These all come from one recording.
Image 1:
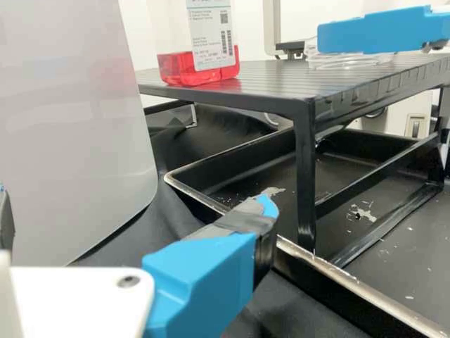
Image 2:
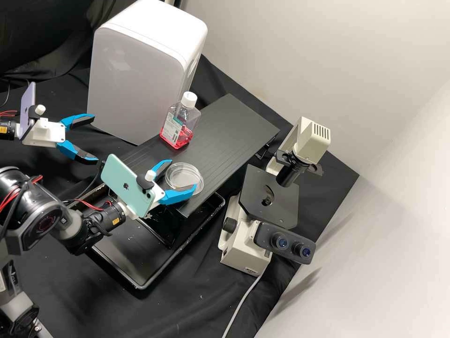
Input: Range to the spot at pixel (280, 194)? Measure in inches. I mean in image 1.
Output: Approx. 16.0 inches
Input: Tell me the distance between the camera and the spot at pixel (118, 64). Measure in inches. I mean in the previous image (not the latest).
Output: Approx. 13.1 inches
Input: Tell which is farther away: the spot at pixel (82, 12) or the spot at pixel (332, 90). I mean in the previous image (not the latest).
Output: The spot at pixel (82, 12)
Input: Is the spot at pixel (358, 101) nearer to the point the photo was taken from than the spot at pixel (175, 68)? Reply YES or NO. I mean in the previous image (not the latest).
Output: YES
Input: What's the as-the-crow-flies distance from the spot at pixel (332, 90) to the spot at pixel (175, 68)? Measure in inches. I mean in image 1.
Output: Approx. 7.1 inches
